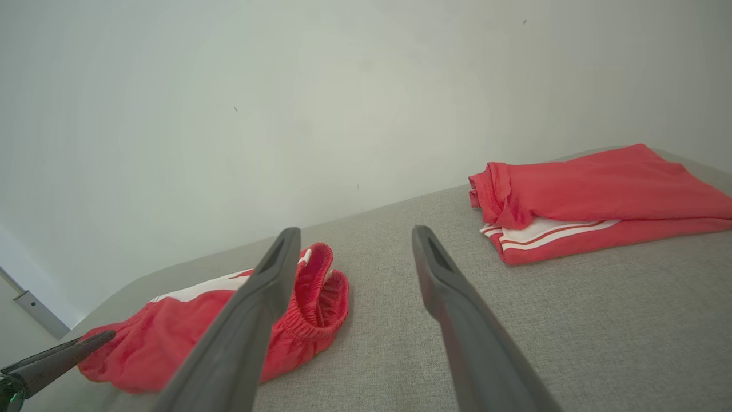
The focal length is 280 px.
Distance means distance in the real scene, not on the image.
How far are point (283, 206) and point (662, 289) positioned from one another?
64.9cm

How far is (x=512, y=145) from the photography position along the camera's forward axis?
562 millimetres

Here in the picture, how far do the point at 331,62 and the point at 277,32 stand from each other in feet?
0.379

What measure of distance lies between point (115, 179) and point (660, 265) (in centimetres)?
102.1

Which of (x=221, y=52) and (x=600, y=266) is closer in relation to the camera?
(x=600, y=266)

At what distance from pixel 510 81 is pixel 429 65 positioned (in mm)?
154

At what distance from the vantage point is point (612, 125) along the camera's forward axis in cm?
52.3

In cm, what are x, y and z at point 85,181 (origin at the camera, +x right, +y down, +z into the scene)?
(-75.0, -12.0, 71.4)

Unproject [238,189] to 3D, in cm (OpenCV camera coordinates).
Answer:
(-31.1, -8.9, 67.3)

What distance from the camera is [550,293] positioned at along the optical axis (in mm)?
220

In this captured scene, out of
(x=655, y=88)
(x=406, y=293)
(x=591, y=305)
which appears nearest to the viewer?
(x=591, y=305)

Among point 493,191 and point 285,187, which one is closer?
point 493,191

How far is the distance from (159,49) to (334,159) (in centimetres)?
42.4

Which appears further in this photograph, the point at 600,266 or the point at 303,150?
the point at 303,150

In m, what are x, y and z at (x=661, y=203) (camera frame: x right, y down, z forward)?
(0.261, -0.020, 0.236)

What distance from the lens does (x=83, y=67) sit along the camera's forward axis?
58.9cm

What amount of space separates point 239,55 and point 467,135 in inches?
19.01

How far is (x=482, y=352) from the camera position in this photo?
0.204 feet

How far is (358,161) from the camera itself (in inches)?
24.12

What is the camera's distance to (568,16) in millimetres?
461

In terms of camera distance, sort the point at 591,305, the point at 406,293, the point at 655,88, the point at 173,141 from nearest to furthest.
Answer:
the point at 591,305, the point at 406,293, the point at 655,88, the point at 173,141

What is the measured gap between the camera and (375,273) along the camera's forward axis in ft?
1.020

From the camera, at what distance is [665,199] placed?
23.8 cm
